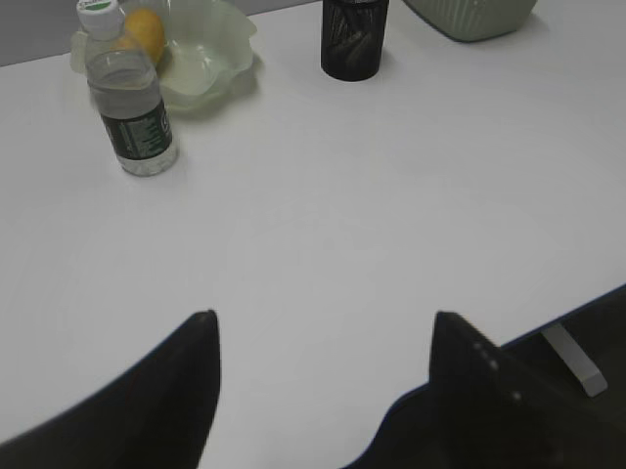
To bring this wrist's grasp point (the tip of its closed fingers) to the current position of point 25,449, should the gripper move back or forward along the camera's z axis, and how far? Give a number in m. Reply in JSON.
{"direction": "back", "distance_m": 0.057}

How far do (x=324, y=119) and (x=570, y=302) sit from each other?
12.35 inches

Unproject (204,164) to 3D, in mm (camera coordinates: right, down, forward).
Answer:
(-114, -56, 508)

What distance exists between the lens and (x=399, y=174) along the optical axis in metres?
0.51

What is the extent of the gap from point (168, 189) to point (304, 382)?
23.9cm

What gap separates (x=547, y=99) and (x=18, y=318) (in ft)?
1.98

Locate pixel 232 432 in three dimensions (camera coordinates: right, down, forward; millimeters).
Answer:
(-57, 150, 339)

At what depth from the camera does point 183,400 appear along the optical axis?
0.09m

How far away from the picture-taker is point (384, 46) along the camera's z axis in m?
0.66

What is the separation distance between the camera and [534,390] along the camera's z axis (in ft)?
0.27

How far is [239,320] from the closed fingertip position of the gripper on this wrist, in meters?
0.28

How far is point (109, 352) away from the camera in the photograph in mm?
375

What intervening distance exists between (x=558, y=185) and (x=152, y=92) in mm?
413

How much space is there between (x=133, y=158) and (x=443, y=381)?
1.405ft

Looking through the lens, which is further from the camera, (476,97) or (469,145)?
(476,97)

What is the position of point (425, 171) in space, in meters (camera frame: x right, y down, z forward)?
(0.119, -0.049, 0.509)

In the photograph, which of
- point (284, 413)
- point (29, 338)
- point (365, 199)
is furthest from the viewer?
point (365, 199)

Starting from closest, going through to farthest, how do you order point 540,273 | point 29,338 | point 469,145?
point 29,338 → point 540,273 → point 469,145

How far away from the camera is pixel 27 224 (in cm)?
45.2

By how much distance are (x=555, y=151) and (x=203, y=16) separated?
1.504 feet

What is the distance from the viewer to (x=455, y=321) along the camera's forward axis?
110 millimetres

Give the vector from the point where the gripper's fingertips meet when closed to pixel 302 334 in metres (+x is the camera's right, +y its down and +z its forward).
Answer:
(-0.011, 0.063, 0.267)

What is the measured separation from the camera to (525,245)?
0.45 meters

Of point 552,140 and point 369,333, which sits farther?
point 552,140

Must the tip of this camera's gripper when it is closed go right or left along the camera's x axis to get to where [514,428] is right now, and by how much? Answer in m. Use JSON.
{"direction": "right", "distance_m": 0.029}

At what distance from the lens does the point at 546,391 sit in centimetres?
8.2
